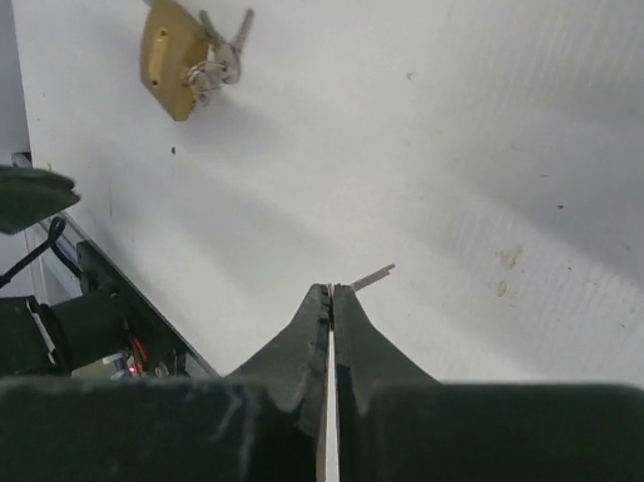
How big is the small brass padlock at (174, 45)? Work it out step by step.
Physical span ≈ 5.7 cm
Endpoints: (160, 103), (184, 9)
Apparent span = √((184 - 160)² + (103 - 9)²) = 97 px
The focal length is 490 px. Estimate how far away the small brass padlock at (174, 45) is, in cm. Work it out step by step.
Distance = focal length × physical span / apparent span = 490 × 5.7 / 97 = 28.8 cm
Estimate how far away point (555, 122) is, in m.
0.16
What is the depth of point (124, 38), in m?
0.34
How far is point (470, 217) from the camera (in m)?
0.19
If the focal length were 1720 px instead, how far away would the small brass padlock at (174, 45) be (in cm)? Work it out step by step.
Distance = focal length × physical span / apparent span = 1720 × 5.7 / 97 = 101.1 cm
